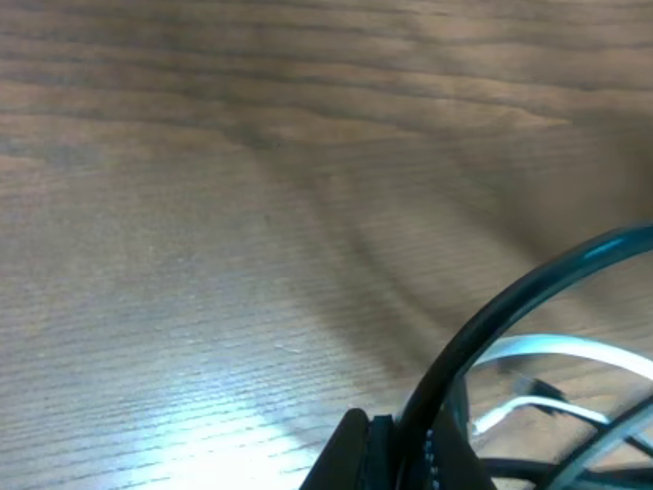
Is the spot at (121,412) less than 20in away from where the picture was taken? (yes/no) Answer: Yes.
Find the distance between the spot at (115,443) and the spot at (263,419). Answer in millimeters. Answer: Looks like 67mm.
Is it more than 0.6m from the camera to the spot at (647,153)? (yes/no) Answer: No.
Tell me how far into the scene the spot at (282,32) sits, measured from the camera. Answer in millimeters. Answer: I'd say 273mm.
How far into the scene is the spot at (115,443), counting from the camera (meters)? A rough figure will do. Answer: Roughly 0.25m from the viewpoint.
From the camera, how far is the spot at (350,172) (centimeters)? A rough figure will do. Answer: Looks like 28cm.
